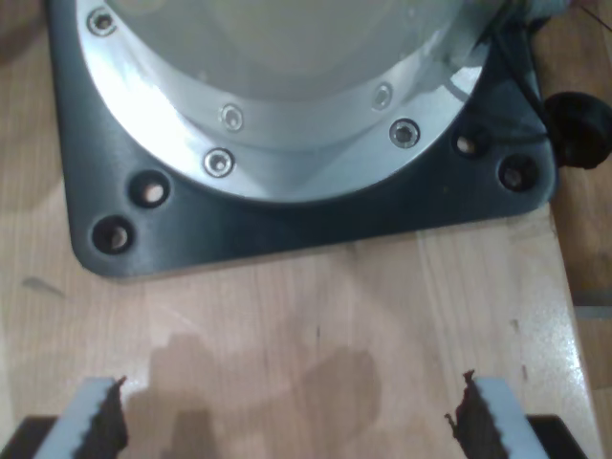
> Let me know the depth of the black base plate at 316,220. Tell me briefly.
From the lens, the black base plate at 316,220 is about 17.4 cm away.
> Give the depth of pixel 271,351 relative to the camera. Tell me briefly.
In this image, the depth of pixel 271,351 is roughly 17.5 cm.
> How far back from the lens is pixel 104,58? Tell me briefly.
From the lens, pixel 104,58 is about 16.8 cm away.
> Checking: how far is pixel 439,158 from my camera right now? Tell me briefly.
Pixel 439,158 appears at a camera distance of 17.7 cm.
> Is pixel 393,380 out past 34 cm from the camera?
Nope.
> Does pixel 364,183 sit beyond the 9 cm mark from the camera?
Yep.
> camera to pixel 77,340 distance pls
Tell me briefly.
Pixel 77,340 has a depth from the camera of 17.4 cm.
